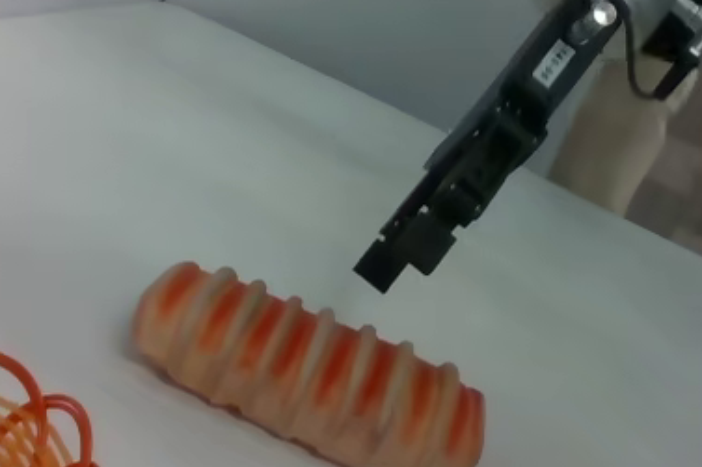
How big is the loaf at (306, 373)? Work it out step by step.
Physical size ≈ 13.7 cm
Edge pixels: (142, 300), (480, 452)
Size in pixels = √((480 - 142)² + (452 - 300)²) = 371 px
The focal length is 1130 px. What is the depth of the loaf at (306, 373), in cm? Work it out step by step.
Distance from the camera = focal length · physical size / size in pixels = 1130 · 13.7 / 371 = 41.7 cm
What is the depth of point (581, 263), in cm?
70.7
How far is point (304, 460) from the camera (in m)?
0.41
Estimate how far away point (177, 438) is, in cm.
40.0
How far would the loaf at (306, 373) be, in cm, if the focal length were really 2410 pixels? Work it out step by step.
Distance from the camera = focal length · physical size / size in pixels = 2410 · 13.7 / 371 = 89.0 cm
